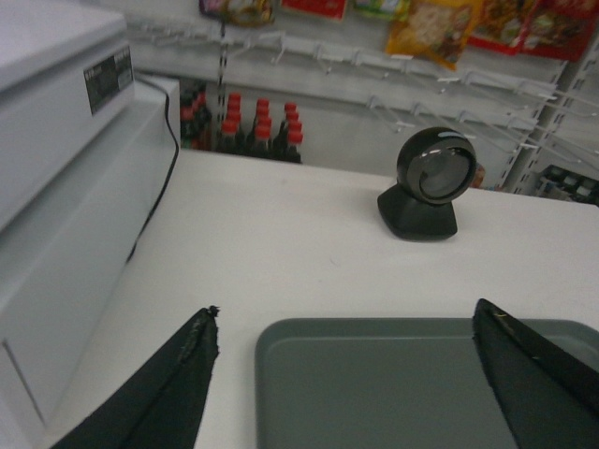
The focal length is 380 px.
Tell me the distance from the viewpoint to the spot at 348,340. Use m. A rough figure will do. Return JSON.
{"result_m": 0.33}

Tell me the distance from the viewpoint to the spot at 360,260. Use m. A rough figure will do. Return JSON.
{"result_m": 0.45}

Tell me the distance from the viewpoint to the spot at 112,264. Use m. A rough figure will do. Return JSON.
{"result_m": 0.32}

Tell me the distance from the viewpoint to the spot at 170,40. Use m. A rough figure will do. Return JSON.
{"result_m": 0.96}

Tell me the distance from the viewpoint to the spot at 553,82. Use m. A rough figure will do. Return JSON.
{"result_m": 1.08}

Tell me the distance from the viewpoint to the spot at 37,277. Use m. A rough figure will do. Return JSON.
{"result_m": 0.20}

